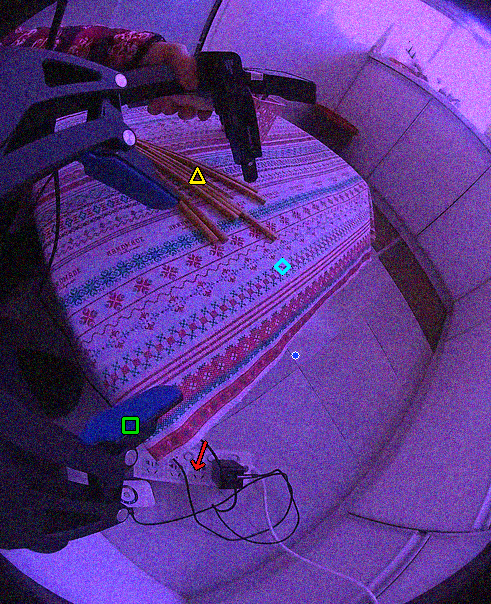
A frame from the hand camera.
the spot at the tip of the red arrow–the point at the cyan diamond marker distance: 0.359 metres
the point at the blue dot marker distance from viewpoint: 0.515 metres
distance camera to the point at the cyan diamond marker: 0.257 metres
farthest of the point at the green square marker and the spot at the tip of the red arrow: The spot at the tip of the red arrow
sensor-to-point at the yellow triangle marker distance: 0.284 metres
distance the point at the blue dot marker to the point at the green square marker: 0.483 metres
